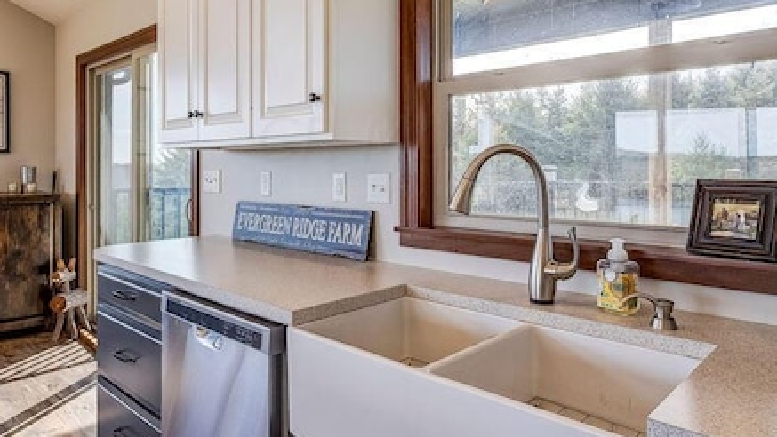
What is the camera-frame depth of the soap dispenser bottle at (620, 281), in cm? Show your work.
Edge pixels: (618, 237), (617, 314)
True span across the line of sight ≈ 17.8 cm
Span in the image = √((618 − 617)² + (314 − 237)²) = 77 px
Focal length ≈ 590 px
Depth = focal length × true span ÷ span in the image = 590 × 17.8 ÷ 77 = 136.4 cm
